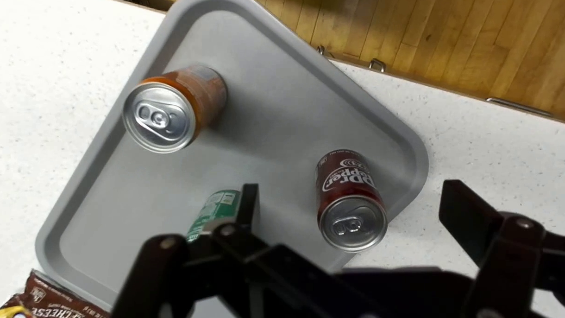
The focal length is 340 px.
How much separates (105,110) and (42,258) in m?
0.210

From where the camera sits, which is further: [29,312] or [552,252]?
[29,312]

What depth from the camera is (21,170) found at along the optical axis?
394mm

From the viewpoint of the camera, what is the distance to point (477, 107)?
1.105 feet

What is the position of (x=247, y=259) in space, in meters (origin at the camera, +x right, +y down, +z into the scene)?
(-0.010, 0.028, 0.094)

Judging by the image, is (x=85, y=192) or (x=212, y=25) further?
(x=85, y=192)

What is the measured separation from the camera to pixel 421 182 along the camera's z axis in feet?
1.150

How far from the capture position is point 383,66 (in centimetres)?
115.8

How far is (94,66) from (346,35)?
0.941 meters

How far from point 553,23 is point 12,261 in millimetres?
1489

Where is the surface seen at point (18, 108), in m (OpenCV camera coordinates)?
(-0.283, -0.054, 0.366)

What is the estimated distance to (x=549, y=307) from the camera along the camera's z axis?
1.378ft

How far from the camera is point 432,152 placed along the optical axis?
1.171 feet

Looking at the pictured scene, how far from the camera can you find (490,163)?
1.173 ft

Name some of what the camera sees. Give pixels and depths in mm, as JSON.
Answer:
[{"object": "brown dr pepper can", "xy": [346, 179], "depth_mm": 284}, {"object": "green sprite can", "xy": [216, 209], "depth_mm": 338}]

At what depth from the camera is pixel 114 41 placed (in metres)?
0.335

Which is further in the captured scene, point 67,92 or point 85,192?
point 85,192

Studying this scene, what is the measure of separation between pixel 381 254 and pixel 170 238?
1.144ft
